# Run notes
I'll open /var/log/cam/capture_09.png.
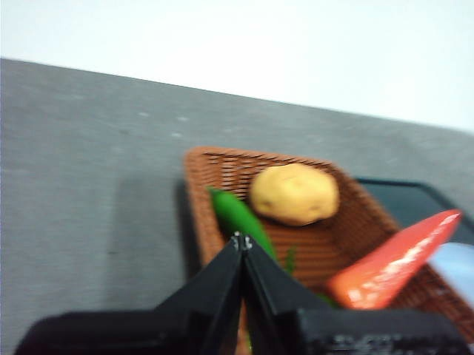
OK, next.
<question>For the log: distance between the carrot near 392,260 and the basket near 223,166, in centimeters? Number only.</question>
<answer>19.4</answer>
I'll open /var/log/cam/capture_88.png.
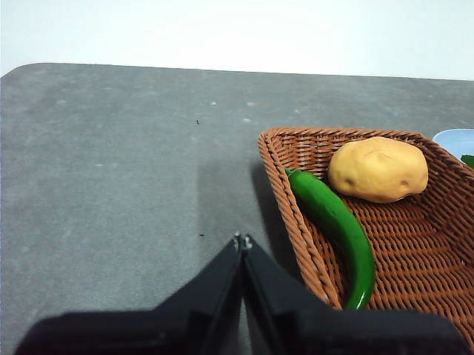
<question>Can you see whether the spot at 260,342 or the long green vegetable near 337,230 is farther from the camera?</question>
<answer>long green vegetable near 337,230</answer>
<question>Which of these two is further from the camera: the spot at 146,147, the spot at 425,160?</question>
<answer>spot at 146,147</answer>
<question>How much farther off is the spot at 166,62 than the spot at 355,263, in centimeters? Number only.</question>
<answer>46.8</answer>
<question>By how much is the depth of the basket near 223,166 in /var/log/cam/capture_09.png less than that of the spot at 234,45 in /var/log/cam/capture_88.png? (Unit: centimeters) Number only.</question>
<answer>34.6</answer>
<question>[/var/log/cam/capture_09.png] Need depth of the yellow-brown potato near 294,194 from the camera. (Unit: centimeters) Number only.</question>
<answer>33.3</answer>
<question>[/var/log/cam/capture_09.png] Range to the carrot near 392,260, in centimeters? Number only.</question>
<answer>25.8</answer>
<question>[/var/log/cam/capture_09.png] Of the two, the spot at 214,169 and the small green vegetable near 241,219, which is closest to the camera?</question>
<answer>small green vegetable near 241,219</answer>
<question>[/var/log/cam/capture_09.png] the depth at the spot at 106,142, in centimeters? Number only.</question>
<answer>44.8</answer>
